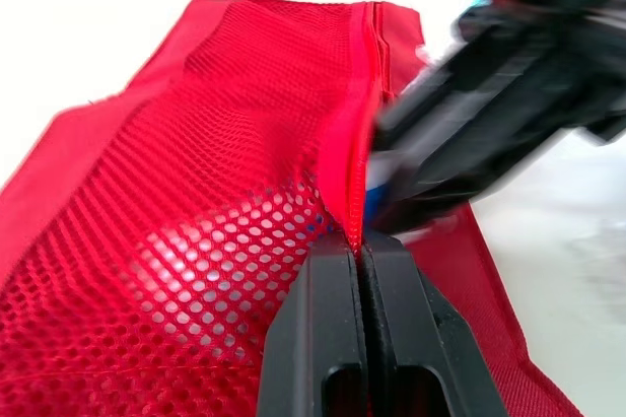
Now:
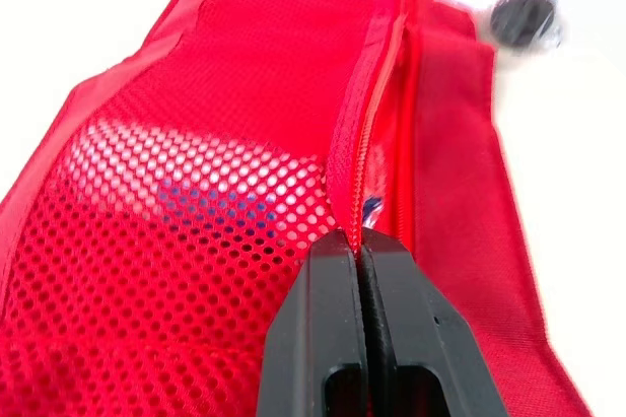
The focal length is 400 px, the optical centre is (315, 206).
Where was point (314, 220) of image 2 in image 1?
hidden
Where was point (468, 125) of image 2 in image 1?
hidden
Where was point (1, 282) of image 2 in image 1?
out of view
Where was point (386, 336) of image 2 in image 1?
on the gripper
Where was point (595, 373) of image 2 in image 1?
out of view
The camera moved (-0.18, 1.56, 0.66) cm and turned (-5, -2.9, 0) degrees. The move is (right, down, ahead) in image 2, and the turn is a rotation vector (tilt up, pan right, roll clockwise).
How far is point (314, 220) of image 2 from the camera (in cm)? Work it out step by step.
In image 1: hidden, so can't triangulate
Depth ≈ 11.0 cm
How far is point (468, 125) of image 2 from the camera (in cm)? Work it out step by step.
In image 1: hidden, so can't triangulate
Depth ≈ 15.5 cm
